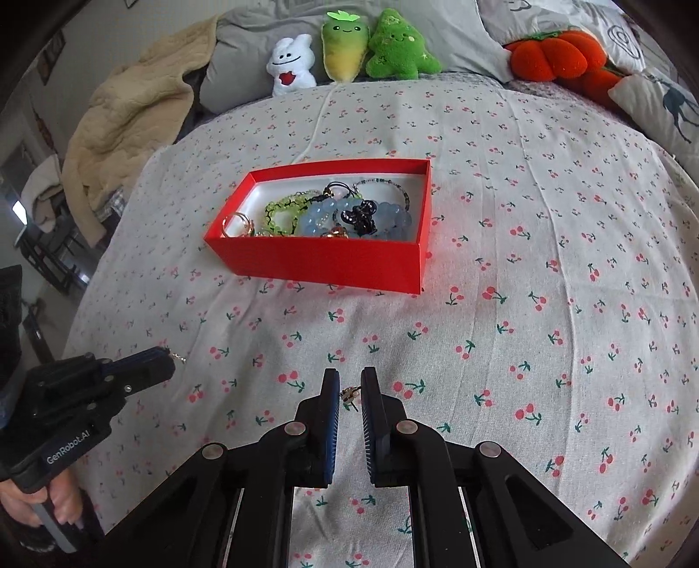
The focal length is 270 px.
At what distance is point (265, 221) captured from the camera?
215 mm

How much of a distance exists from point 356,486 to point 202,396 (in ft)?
0.448

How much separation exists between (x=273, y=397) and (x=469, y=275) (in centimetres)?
16.7

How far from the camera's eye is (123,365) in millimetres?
120

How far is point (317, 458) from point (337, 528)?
0.302 feet

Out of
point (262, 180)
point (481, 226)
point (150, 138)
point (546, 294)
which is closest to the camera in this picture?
point (546, 294)

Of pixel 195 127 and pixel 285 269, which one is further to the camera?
pixel 195 127

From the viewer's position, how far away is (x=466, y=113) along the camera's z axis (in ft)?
0.911

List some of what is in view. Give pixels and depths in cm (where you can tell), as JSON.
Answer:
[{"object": "red box", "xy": [323, 261], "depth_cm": 18.6}, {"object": "bed", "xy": [545, 209], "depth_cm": 19.6}, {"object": "tan blanket", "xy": [127, 117]}]

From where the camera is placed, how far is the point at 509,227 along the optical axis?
0.651 ft

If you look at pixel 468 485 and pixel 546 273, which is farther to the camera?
pixel 546 273

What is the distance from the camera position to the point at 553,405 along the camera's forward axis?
0.411 ft

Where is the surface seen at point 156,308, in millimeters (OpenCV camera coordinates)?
(-214, 1, 241)

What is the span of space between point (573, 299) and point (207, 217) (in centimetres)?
40.0

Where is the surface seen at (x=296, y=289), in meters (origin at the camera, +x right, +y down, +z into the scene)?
(-0.045, -0.015, 0.218)

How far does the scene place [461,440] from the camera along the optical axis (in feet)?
0.435

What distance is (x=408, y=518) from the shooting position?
0.111 m

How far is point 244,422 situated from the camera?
16.4cm
